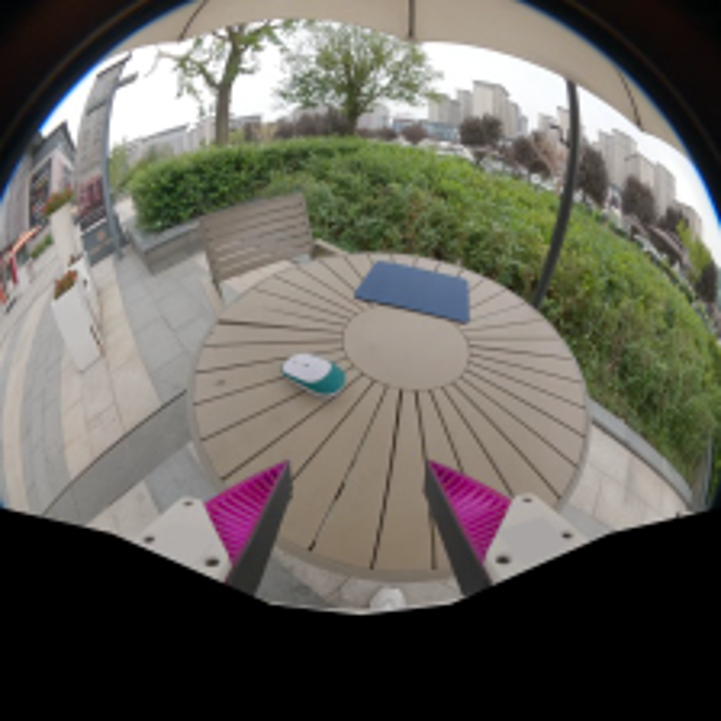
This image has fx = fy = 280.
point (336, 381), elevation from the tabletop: 1 inch
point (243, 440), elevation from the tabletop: 0 inches
